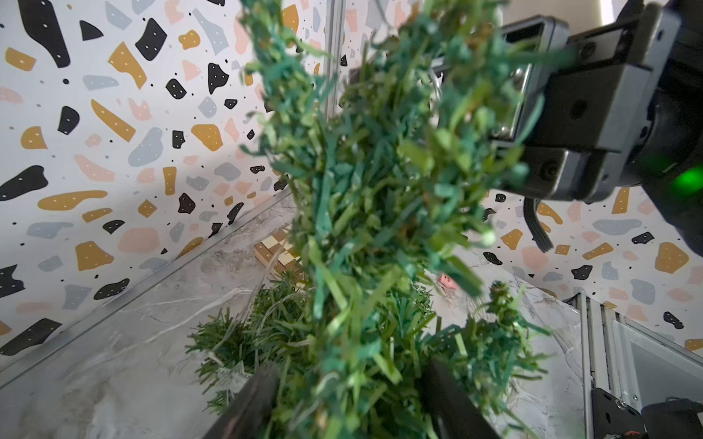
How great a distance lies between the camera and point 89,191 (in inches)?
13.70

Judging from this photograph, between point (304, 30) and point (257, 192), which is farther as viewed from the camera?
point (257, 192)

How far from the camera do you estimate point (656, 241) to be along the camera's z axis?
0.466 meters

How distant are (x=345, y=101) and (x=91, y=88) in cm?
40.2

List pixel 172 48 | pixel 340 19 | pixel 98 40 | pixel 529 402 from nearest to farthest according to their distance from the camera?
pixel 98 40
pixel 172 48
pixel 529 402
pixel 340 19

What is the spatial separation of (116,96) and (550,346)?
0.788m

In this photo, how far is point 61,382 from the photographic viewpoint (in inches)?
13.42

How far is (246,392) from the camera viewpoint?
2.85 inches

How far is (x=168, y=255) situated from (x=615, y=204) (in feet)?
2.772

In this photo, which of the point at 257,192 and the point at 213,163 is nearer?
the point at 213,163

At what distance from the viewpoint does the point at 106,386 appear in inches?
13.54

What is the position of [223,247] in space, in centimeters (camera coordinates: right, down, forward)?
(-26.4, 5.6, 52.9)

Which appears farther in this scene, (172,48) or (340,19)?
(340,19)

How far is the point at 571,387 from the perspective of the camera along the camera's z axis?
1.400ft

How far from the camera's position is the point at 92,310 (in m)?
0.409

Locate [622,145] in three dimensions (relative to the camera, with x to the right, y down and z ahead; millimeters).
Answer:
(105, -27, 100)

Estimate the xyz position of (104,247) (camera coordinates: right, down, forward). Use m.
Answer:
(-0.376, 0.040, 0.390)

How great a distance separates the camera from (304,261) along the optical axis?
0.245ft

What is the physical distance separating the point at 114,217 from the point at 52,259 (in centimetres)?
8.1

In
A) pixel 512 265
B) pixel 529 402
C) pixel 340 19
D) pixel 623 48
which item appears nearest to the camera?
pixel 623 48

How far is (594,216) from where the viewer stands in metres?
0.498

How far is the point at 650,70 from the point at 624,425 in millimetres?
554

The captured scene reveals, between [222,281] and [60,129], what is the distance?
0.942 ft
